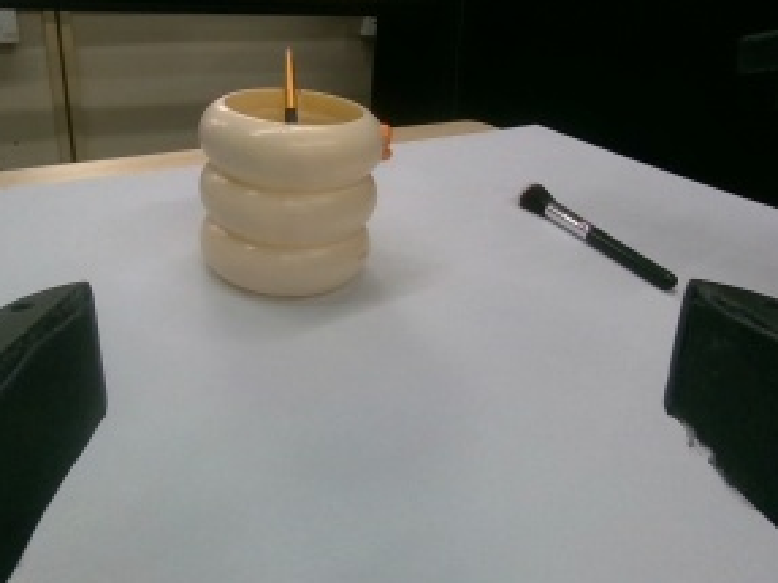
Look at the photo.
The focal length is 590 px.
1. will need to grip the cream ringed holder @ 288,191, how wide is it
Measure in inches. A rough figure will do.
4
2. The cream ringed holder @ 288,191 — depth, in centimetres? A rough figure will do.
30
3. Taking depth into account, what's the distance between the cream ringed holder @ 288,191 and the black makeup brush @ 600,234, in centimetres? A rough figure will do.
26
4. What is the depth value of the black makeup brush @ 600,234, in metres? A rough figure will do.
0.43
